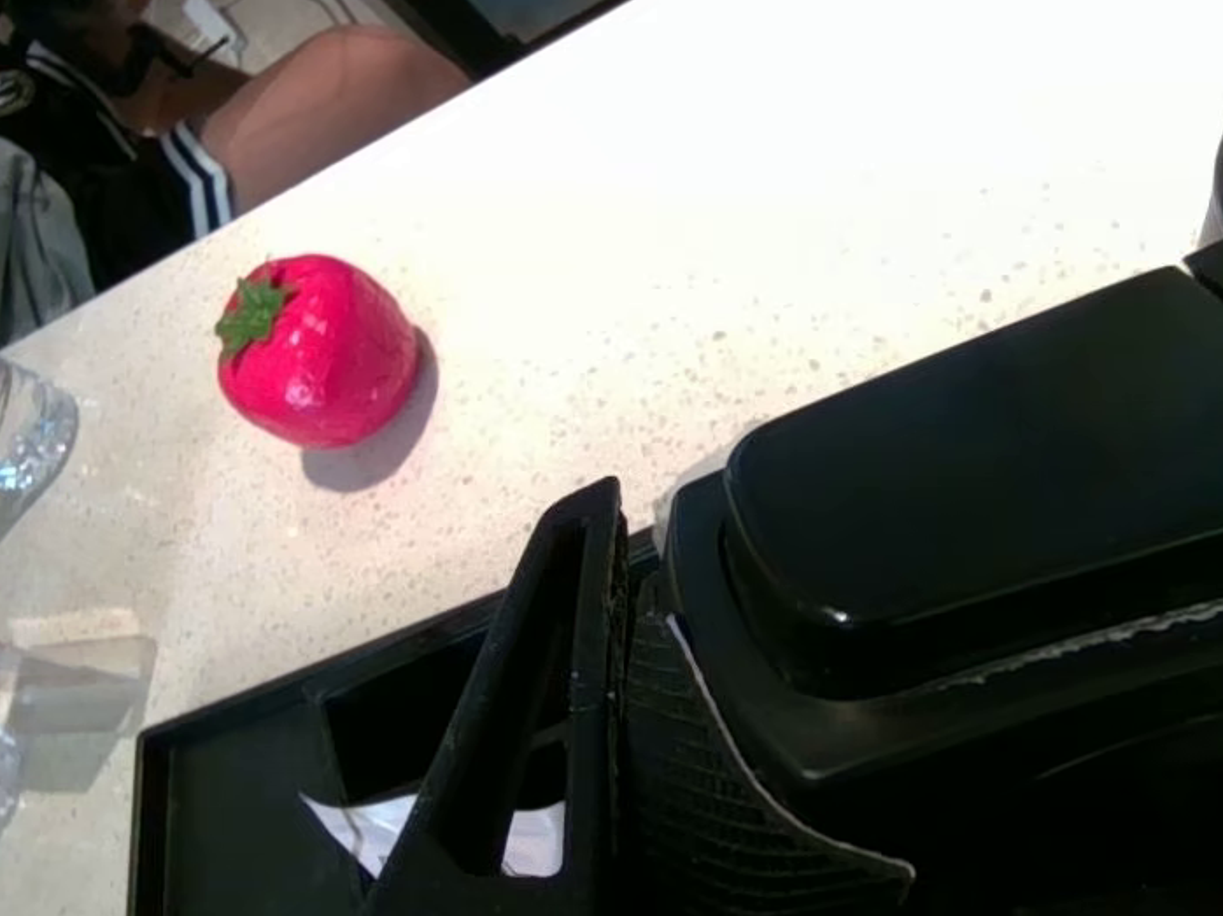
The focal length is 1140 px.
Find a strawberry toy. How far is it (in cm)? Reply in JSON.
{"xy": [318, 352], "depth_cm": 42.7}
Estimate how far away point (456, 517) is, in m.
0.439
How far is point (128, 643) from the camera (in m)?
0.523
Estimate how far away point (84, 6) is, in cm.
98.5
